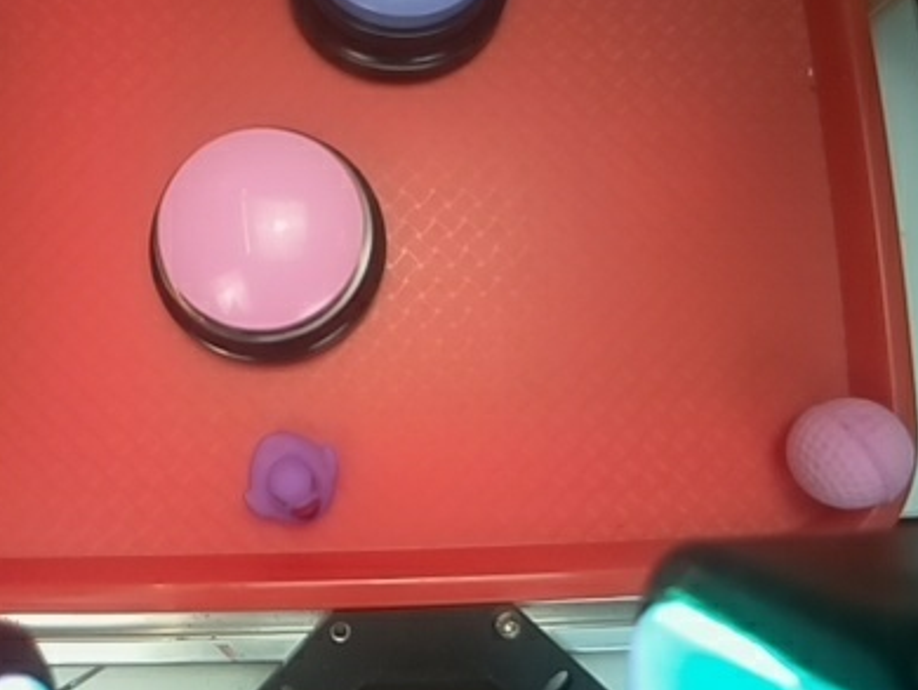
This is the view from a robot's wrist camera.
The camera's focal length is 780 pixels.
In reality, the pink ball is 0.05 m wide.
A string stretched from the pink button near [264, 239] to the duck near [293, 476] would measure 0.08 m.
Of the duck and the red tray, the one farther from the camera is the red tray.
